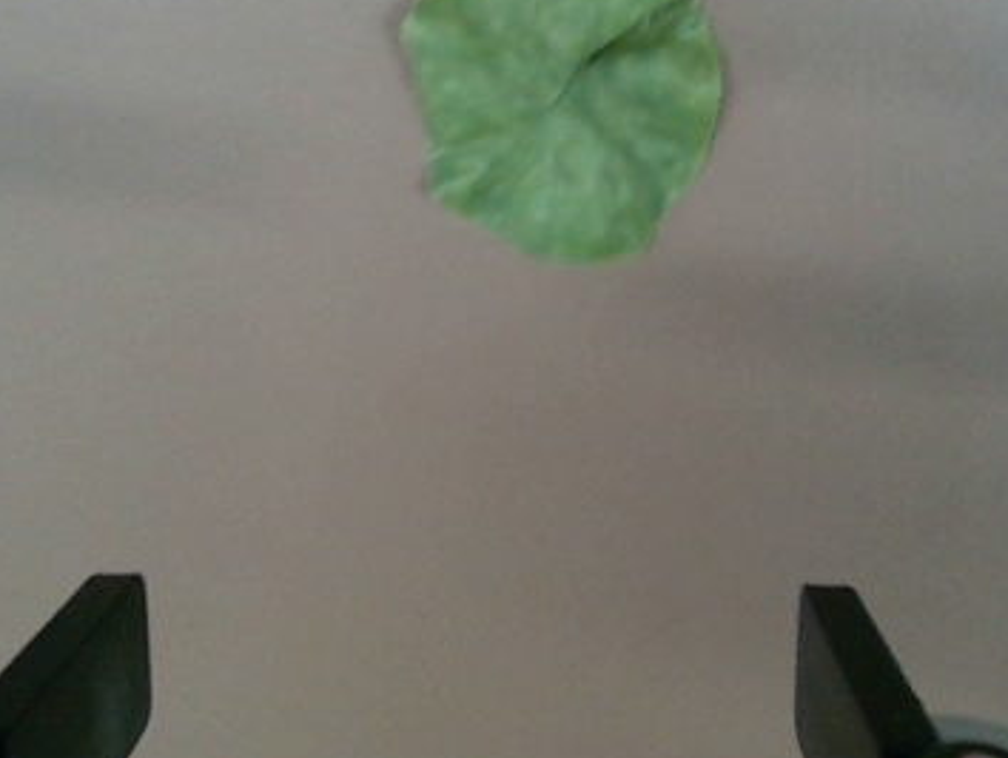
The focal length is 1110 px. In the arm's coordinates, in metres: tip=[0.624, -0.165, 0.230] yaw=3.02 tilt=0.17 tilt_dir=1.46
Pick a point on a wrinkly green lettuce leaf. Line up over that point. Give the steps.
Wrinkly green lettuce leaf: at (565, 58)
Spot straight below the gripper: (512, 228)
Error right in the image ≈ 0.019 m
Error up in the image ≈ 0.061 m
Image right, in the arm's axes = (cos(yaw), sin(yaw)) = (cos(3.02), sin(3.02)) = (-0.993, 0.121)
Image up, in the arm's axes = (-sin(yaw), cos(yaw)) = (-0.121, -0.993)
Move = error right * image right + error up * image up = 0.019 * (-0.993, 0.121) + 0.061 * (-0.121, -0.993) = (-0.026, -0.058) m
New position = tip + move = (0.624, -0.165) + (-0.026, -0.058) = (0.598, -0.223) m
Length of the move = sqrt((-0.026)^2 + (-0.058)^2) = 0.064 m
Lined up before moving (within 0.02 m)? 0.064 >= 0.02, so no
